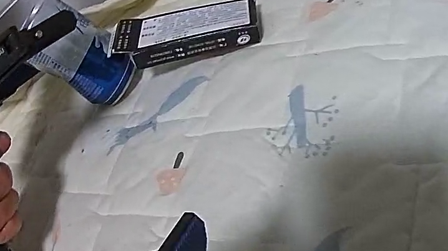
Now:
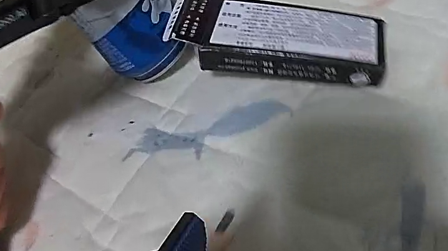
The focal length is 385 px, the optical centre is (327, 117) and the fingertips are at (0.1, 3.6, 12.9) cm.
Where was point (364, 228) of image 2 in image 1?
[268, 129]
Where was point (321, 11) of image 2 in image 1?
[209, 6]
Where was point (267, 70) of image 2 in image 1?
[181, 54]
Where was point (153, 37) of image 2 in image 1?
[106, 66]
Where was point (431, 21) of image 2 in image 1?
out of view
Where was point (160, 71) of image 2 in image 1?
[121, 92]
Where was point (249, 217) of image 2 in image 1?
[194, 152]
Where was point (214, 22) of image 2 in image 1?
[139, 35]
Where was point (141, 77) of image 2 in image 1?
[109, 101]
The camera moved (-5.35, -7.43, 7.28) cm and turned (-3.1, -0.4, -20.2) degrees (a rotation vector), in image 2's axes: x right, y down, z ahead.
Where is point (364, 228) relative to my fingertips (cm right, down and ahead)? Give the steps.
Same point in image 1: (268, 129)
Lens distortion: small
Without the rotation = (268, 129) rotated by (3.1, 0.4, 20.2) degrees = (274, 88)
Parallax in y = 88 − 228 = -140 px
Pixels from centre = 88 − 117 = -29 px
Depth = (focal length × move down − pixels from centre × move ahead) ÷ parallax = (385 × (-7.43) − (-29) × 7.28) ÷ (-140) = (-2860.55 − (-211.12)) ÷ (-140) = -2649.43 ÷ (-140) = 18.9 cm
Right of the camera ≈ 1.9 cm
Down from the camera ≈ 5.6 cm
From the fingertips = (right, down, depth) − fingertips = (1.9, 5.6, 18.9) − (0.1, 3.6, 12.9) = (1.8, 2.0, 6.0) cm
Between the fingers? no
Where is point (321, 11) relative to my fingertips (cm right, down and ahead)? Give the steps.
Same point in image 1: (209, 6)
Lens distortion: too large to triangulate
Estimated depth ≈ 23.1 cm
Right of the camera ≈ -0.4 cm
Down from the camera ≈ -6.6 cm
From the fingertips = (right, down, depth) − fingertips = (-0.4, -6.6, 23.1) − (0.1, 3.6, 12.9) = (-0.5, -10.2, 10.2) cm
Between the fingers? no
